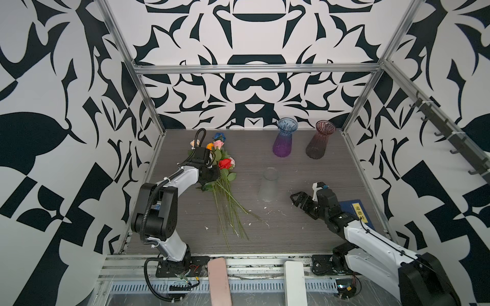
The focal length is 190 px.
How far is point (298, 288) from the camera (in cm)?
66.5
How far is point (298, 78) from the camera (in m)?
1.030
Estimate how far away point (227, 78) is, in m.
1.013
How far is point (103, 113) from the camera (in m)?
0.772
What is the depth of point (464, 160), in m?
0.569
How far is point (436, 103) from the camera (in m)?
0.689
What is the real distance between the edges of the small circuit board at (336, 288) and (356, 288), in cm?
6.9
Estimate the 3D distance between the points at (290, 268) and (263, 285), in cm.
12.3
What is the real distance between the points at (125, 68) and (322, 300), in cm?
128.1
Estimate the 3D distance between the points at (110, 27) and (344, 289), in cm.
138.7
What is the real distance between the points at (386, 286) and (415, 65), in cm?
80.4
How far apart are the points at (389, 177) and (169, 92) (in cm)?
120.2
